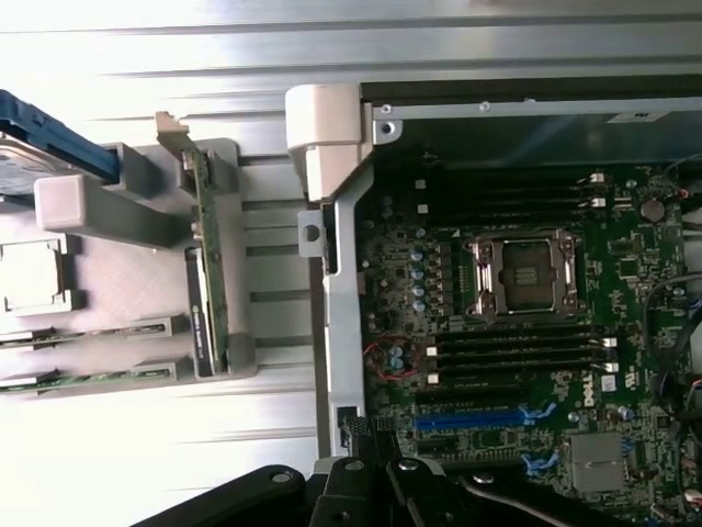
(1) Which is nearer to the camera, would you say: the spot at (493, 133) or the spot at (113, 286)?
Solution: The spot at (493, 133).
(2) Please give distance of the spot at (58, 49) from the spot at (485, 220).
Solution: Roughly 404 mm.
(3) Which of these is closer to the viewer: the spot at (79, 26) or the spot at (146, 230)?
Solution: The spot at (146, 230).
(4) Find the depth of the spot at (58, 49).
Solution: Roughly 381 mm.
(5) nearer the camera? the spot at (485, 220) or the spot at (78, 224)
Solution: The spot at (78, 224).
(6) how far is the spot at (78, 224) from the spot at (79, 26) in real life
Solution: Roughly 262 mm.
